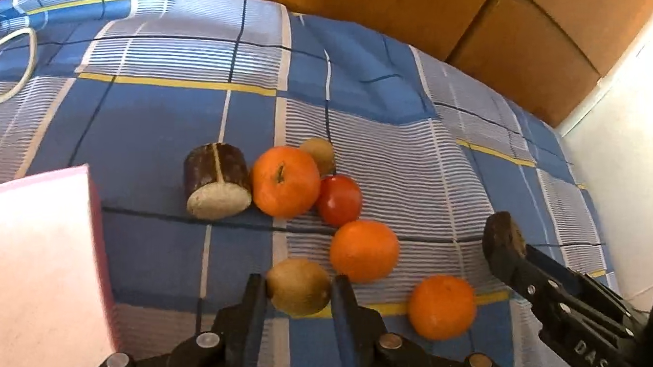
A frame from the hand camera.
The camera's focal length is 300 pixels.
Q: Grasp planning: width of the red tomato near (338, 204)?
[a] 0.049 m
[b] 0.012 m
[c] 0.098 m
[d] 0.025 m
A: d
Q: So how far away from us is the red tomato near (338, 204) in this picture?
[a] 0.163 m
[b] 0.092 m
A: a
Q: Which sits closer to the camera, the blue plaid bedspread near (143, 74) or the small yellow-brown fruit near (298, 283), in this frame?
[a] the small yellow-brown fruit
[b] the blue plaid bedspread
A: a
